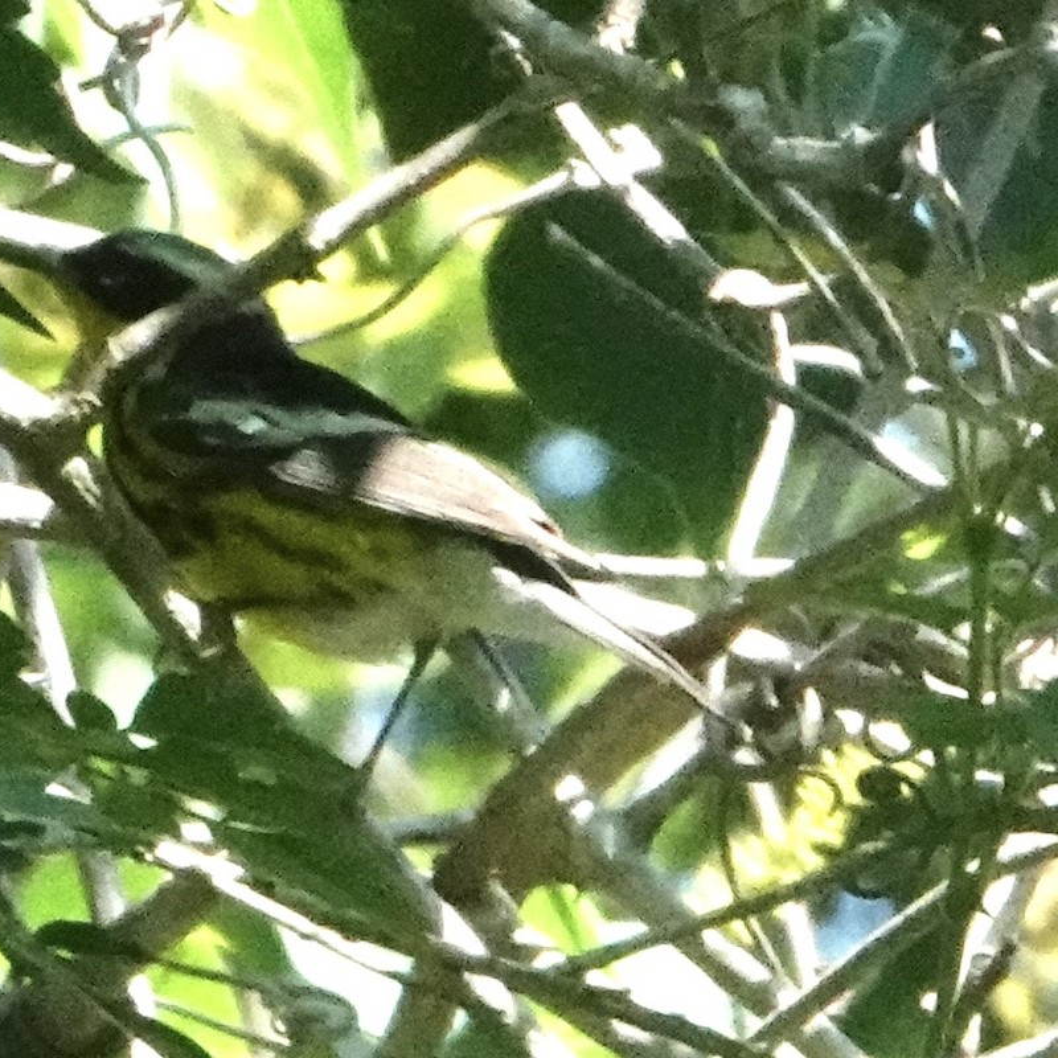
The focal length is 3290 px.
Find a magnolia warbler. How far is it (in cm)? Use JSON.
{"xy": [320, 487], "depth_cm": 51.8}
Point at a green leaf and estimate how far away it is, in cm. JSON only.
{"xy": [622, 351], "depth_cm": 49.3}
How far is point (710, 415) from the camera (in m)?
0.486
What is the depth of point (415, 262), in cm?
54.6
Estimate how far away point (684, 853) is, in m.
0.576
